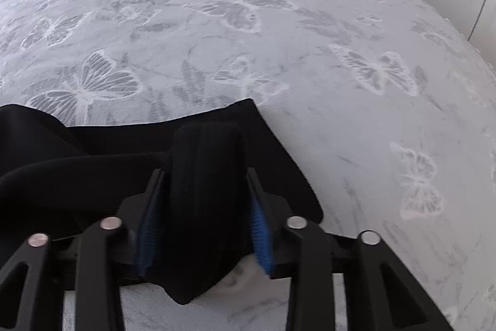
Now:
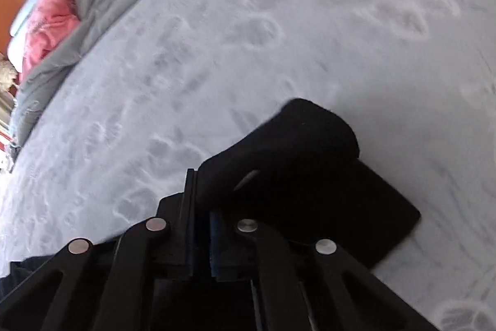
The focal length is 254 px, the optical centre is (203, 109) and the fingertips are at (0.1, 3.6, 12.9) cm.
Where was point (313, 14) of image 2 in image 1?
[294, 29]
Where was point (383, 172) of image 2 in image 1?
[301, 165]
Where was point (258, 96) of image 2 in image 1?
[213, 62]
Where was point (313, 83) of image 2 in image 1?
[267, 75]
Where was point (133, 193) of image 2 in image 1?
[55, 93]
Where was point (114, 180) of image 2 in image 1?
[41, 75]
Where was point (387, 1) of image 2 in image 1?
[360, 53]
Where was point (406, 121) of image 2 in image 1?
[334, 140]
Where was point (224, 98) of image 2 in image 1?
[181, 50]
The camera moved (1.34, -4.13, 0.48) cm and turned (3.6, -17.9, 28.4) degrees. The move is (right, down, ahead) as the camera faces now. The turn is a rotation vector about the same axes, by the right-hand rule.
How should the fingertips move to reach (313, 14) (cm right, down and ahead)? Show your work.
In image 1: (294, 29)
Lens distortion: noticeable, but triangulation still works here
Corrected for the turn = (294, 29) rotated by (-3.6, 17.9, -28.4) degrees = (335, -23)
Shift in y = -23 - 14 = -37 px
Pixels from centre = -23 - 109 = -132 px
Depth = (focal length · move down - pixels from centre · move ahead) / shift = (254 · (-4.13) - (-132) · 0.48) / (-37) = (-1049.02 - (-63.36)) / (-37) = -985.66 / (-37) = 26.6 cm
Right of the camera ≈ 13.2 cm
Down from the camera ≈ -11.4 cm
Offset = (right, down, depth) - fingertips = (13.2, -11.4, 26.6) - (0.1, 3.6, 12.9) = (13.1, -15.0, 13.7) cm
Between the fingers? no
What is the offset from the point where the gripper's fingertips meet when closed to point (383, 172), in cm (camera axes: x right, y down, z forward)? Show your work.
In image 1: (301, 165)
Lens distortion: too large to triangulate
Depth by eye ≈ 14.0 cm
Right of the camera ≈ 12.6 cm
Down from the camera ≈ 4.4 cm
Offset = (right, down, depth) - fingertips = (12.6, 4.4, 14.0) - (0.1, 3.6, 12.9) = (12.5, 0.8, 1.1) cm
Between the fingers? no
